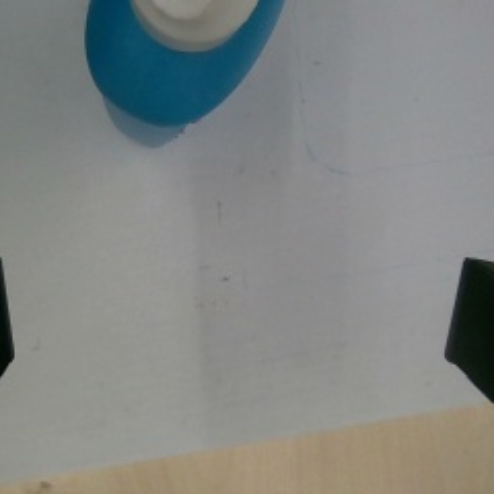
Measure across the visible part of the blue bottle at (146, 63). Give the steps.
Actual size ≈ 4.8 cm
Edges: (89, 63), (252, 63)
Apparent size = 252 − 89 = 163 px
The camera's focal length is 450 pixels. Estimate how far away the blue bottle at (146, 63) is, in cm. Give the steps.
Distance = focal length × actual size ÷ apparent size = 450 × 4.8 ÷ 163 = 13.3 cm
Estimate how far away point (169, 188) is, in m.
0.298
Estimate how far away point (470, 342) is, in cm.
9.0
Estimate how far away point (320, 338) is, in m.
0.331
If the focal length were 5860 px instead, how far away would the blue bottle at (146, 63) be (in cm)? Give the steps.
Distance = focal length × actual size ÷ apparent size = 5860 × 4.8 ÷ 163 = 172.6 cm
